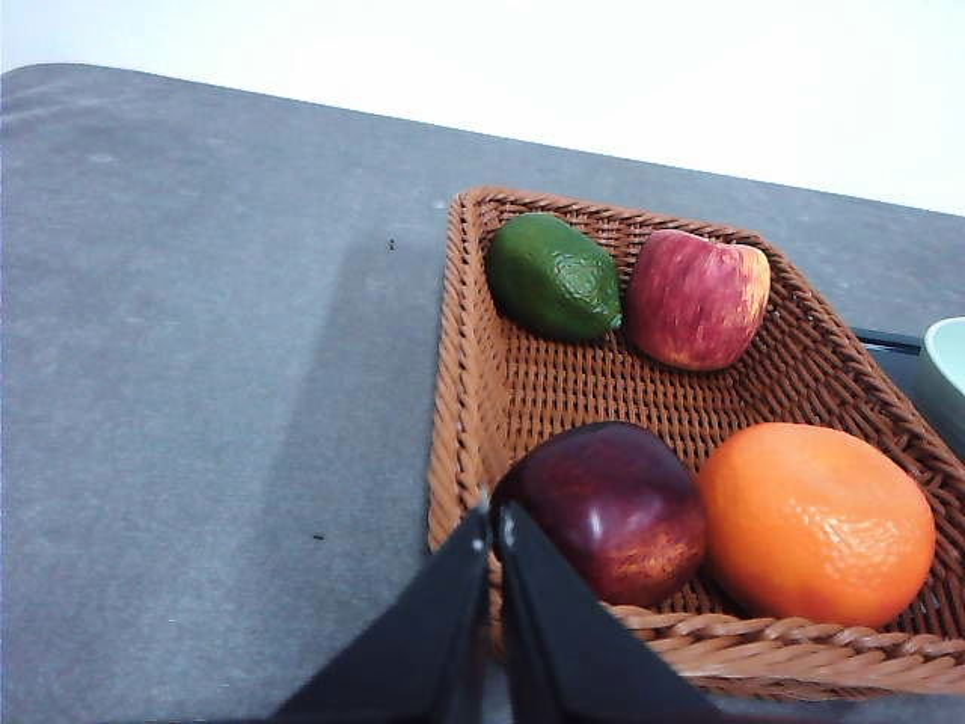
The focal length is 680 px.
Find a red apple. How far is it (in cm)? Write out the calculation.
Pixel: (695, 305)
Endpoints: (627, 288), (761, 316)
Span in pixels = √((761 - 627)² + (316 - 288)²) = 137 px
Real span ≈ 6.8 cm
Depth = focal length × real span / span in pixels = 680 × 6.8 / 137 = 33.8 cm
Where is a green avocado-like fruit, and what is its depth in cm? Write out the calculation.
Pixel: (551, 278)
Endpoints: (492, 241), (620, 324)
Span in pixels = √((620 - 492)² + (324 - 241)²) = 153 px
Real span ≈ 8.1 cm
Depth = focal length × real span / span in pixels = 680 × 8.1 / 153 = 36.0 cm
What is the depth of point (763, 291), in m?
0.346
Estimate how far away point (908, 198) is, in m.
0.763
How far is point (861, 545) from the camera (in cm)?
20.9
